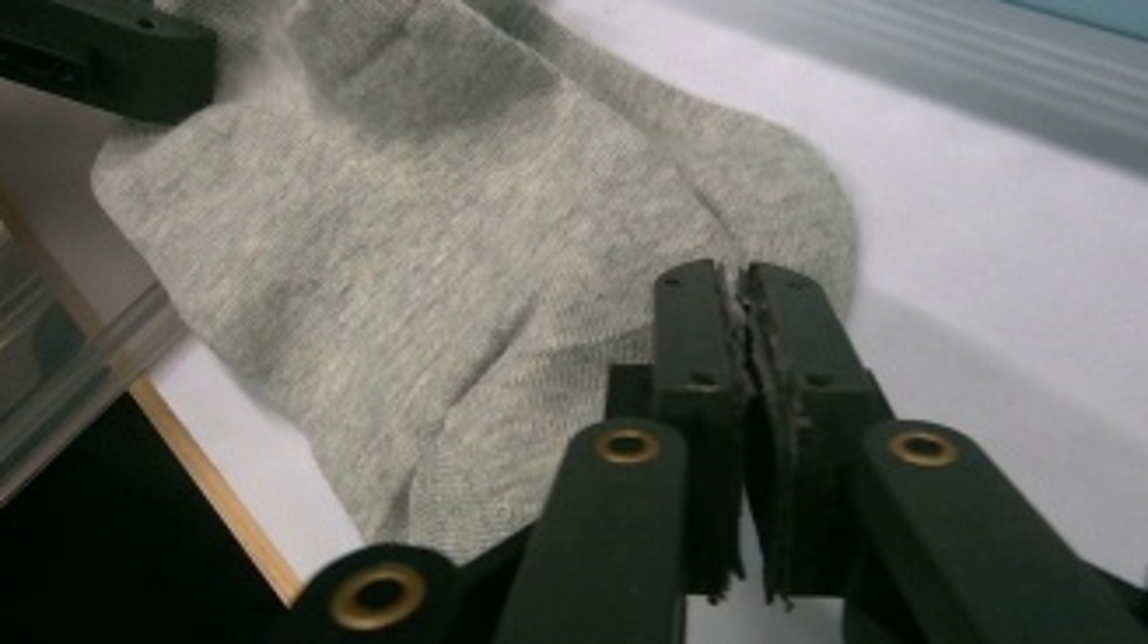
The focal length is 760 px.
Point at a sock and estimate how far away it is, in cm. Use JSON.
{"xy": [407, 222], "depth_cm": 13.2}
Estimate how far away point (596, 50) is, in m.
0.154
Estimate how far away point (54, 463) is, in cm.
14.4
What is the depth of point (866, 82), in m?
0.144
